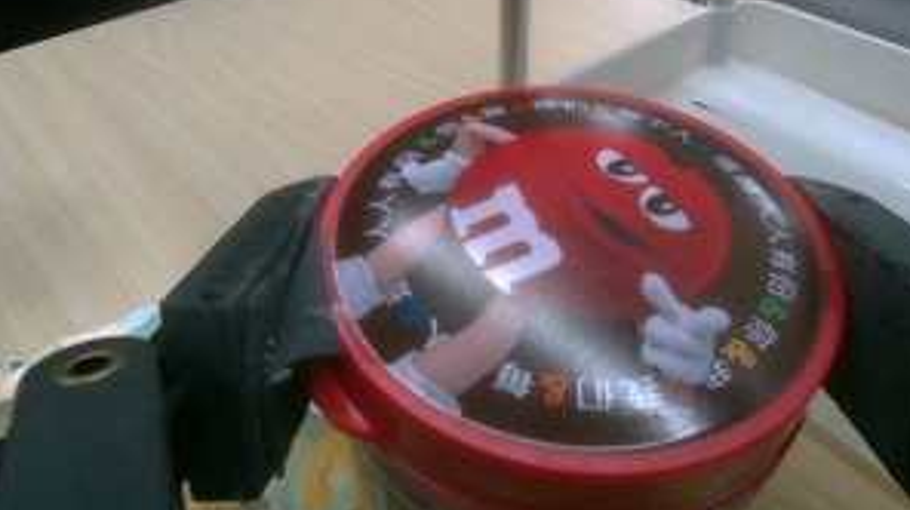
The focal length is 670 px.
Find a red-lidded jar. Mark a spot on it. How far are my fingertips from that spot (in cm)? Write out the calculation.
Where the fingertips would meet: at (549, 210), depth ≈ 11.2 cm
Red-lidded jar: at (585, 287), depth ≈ 7.6 cm
Ahead = object depth - fingertip depth = 7.6 - 11.2 = -3.6 cm
Right of the fingertips ≈ 0.1 cm
Down from the fingertips ≈ 0.7 cm
Straight-line distance = sqrt(ahead^2 + right^2 + down^2) = sqrt((-3.6)^2 + 0.1^2 + 0.7^2) = 3.7 cm
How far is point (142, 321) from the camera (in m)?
0.23
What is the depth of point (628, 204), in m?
0.09
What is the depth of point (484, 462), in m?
0.06
